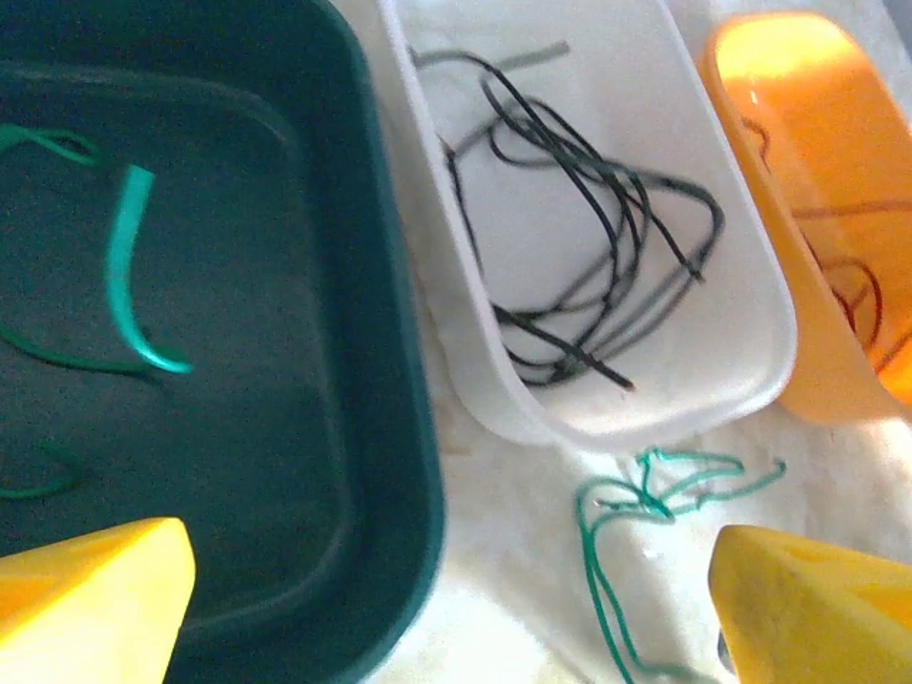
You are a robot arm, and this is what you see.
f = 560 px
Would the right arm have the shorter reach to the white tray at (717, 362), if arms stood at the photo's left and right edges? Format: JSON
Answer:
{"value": "yes"}
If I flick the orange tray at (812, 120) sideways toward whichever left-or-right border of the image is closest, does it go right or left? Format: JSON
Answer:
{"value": "right"}
